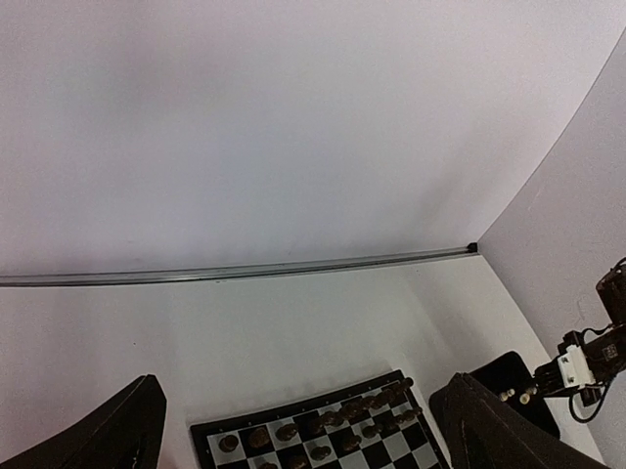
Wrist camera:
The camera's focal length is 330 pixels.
Question: What's the camera's distance to the spot at (366, 212)?
Answer: 51.4 centimeters

Question: What's the camera's distance to the spot at (145, 280)?
Answer: 41.3 centimeters

Question: What's the camera's distance to the spot at (321, 290)?
Answer: 49.6 centimeters

Question: What's the camera's distance to the spot at (258, 201)?
Answer: 41.5 centimeters

Question: What's the camera's distance to the spot at (435, 273)?
Answer: 62.4 centimeters

Question: What's the camera's distance to the spot at (502, 279)?
Answer: 71.1 centimeters

Question: Could you estimate how far the spot at (484, 301) is from the camera?
Answer: 61.4 centimeters

